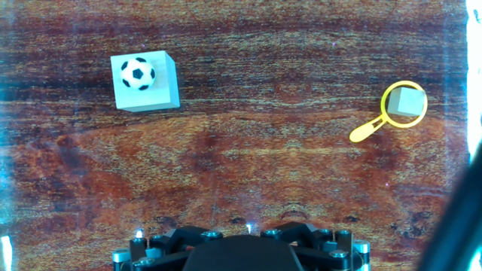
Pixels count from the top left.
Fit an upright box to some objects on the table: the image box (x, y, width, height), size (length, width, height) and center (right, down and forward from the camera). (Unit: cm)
1. white cube block: [387, 87, 39, 30], [3.4, 3.3, 3.1], [20.7, -4.1, 43.2] cm

